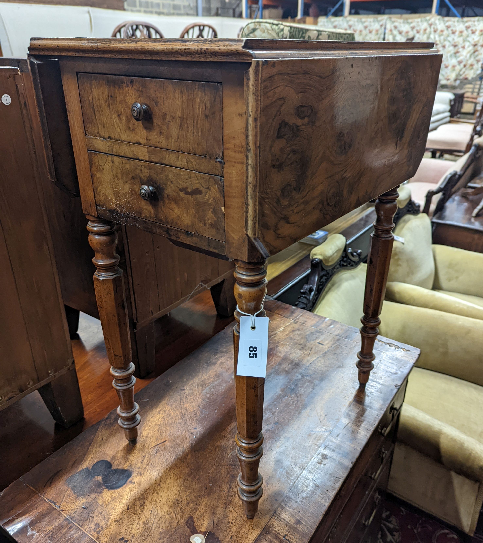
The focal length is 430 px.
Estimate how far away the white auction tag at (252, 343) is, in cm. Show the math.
Endpoints: (256, 316), (252, 376)
Actual size ≈ 8.9 cm
Size in pixels = sqrt((256 - 252)^2 + (376 - 316)^2) = 60 px
Distance = focal length * actual size / size in pixels = 430 * 8.9 / 60 = 63.8 cm
